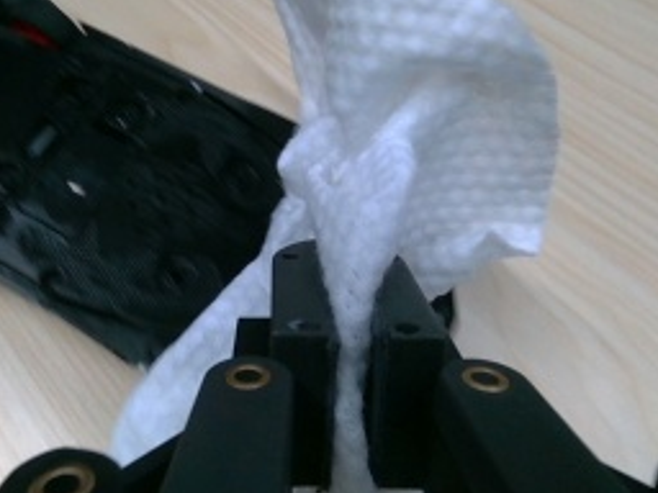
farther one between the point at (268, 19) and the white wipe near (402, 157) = the point at (268, 19)
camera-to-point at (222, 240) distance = 10.7 centimetres
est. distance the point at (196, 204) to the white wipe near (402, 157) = 5.1 centimetres
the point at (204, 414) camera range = 6.0 centimetres
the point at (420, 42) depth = 9.0 centimetres
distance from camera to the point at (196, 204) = 12.1 centimetres
